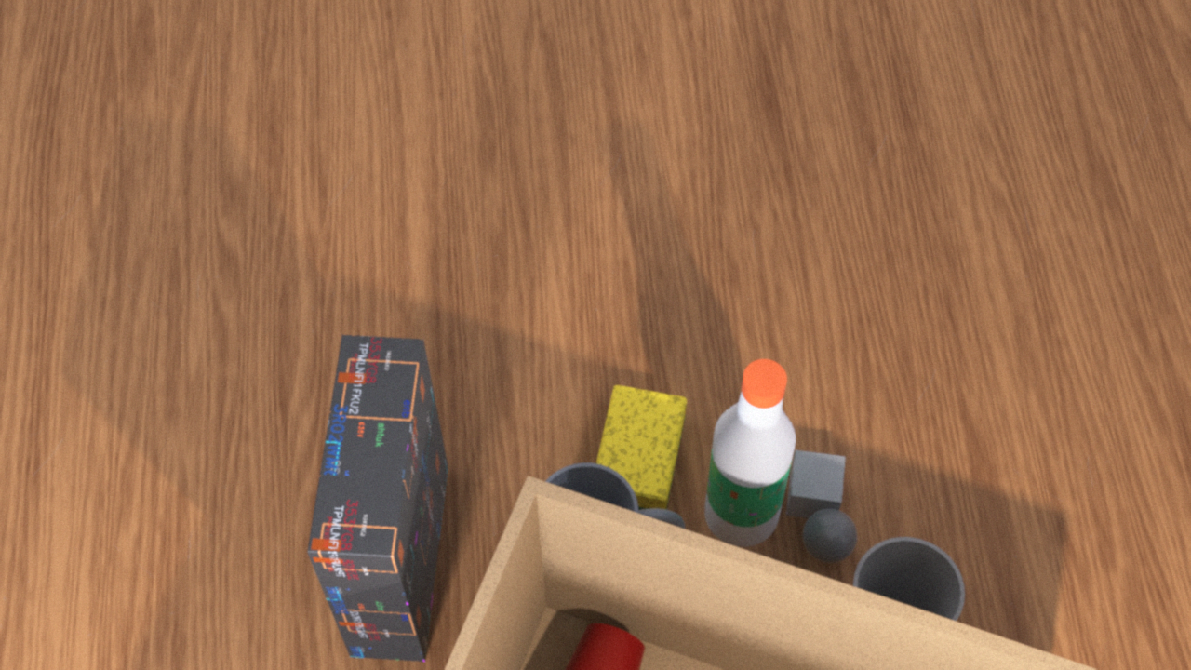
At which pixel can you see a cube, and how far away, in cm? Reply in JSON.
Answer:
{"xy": [815, 483], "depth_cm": 133.6}

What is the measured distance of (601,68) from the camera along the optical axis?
158.9 centimetres

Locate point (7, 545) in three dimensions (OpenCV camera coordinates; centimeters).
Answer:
(-47.1, 16.9, 135.7)

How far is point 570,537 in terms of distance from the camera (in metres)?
1.182

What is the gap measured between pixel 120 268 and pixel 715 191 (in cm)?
52.9

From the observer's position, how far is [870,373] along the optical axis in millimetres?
1429

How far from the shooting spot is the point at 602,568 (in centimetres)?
121.1

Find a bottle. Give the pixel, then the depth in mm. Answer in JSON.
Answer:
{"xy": [751, 460], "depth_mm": 1224}

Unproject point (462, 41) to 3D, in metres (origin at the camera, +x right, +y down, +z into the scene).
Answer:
(-0.126, -0.278, 1.606)

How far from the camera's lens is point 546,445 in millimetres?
1398

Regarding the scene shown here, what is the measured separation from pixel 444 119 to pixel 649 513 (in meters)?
0.474

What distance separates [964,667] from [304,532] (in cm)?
53.7

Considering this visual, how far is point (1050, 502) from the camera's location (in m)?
1.371

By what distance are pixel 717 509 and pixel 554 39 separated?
52.5 centimetres

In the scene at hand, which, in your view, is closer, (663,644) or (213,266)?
(663,644)

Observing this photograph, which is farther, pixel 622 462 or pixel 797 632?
pixel 622 462

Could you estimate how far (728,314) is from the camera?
1458 mm

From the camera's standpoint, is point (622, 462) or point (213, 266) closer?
point (622, 462)

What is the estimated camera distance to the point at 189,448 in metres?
1.399
